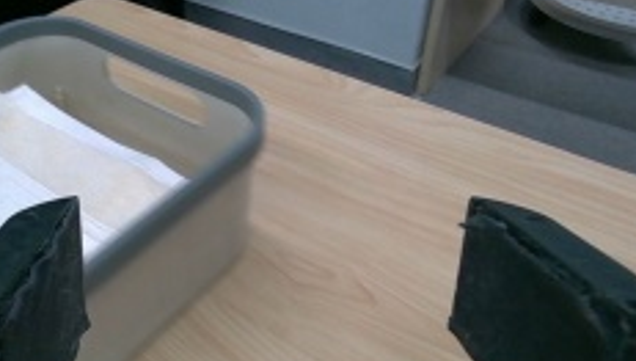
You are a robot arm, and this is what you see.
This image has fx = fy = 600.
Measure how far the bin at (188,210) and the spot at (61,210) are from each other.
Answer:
16.4 cm
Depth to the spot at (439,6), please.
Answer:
140.5 cm
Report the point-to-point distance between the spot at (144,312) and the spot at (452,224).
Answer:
18.9 cm
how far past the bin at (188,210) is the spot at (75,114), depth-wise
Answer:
12.7 cm
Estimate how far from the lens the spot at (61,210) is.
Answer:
8.6 cm
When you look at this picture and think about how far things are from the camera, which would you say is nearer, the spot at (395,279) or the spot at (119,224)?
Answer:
The spot at (119,224)
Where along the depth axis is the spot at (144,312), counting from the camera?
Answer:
25.8 cm
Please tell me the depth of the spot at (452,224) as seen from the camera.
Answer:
36.2 cm
